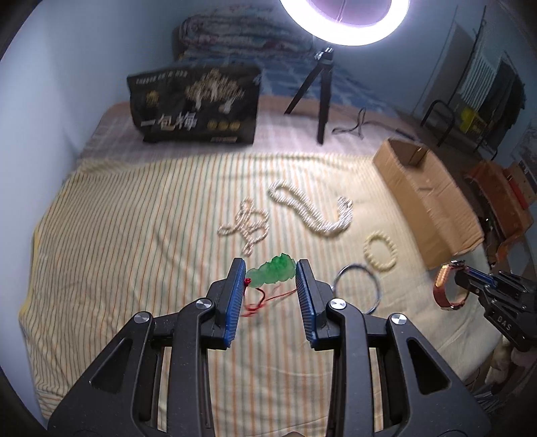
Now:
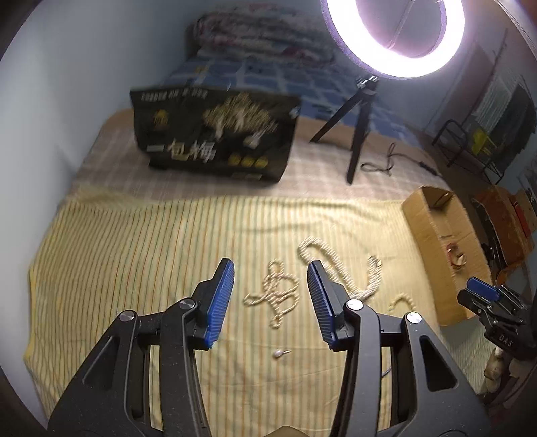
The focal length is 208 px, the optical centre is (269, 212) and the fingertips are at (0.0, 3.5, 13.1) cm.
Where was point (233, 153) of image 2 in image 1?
[211, 120]
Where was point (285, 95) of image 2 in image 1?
[248, 67]
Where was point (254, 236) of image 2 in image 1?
[229, 182]
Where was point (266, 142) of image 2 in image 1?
[236, 107]
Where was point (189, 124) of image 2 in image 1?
[174, 99]
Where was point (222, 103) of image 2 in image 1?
[199, 79]
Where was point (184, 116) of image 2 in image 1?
[170, 93]
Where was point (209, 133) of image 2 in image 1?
[190, 106]
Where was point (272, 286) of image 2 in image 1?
[243, 219]
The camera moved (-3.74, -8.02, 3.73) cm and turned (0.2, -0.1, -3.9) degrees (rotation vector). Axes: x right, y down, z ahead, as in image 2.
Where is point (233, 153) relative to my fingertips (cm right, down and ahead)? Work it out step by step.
In image 1: (211, 120)
Lens distortion: too large to triangulate
Estimated depth ≈ 28.5 cm
Right of the camera ≈ -5.1 cm
Down from the camera ≈ -8.3 cm
Offset = (right, down, depth) - fingertips = (-5.1, -8.3, 28.5) - (0.0, 3.5, 13.1) = (-5.1, -11.8, 15.4) cm
Would the fingertips close on that exact spot? no
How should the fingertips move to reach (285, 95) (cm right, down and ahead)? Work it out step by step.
In image 1: (248, 67)
Lens distortion: too large to triangulate
Estimated depth ≈ 22.4 cm
Right of the camera ≈ 2.0 cm
Down from the camera ≈ -14.1 cm
Offset = (right, down, depth) - fingertips = (2.0, -14.1, 22.4) - (0.0, 3.5, 13.1) = (2.0, -17.6, 9.3) cm
Would the fingertips close on that exact spot? no
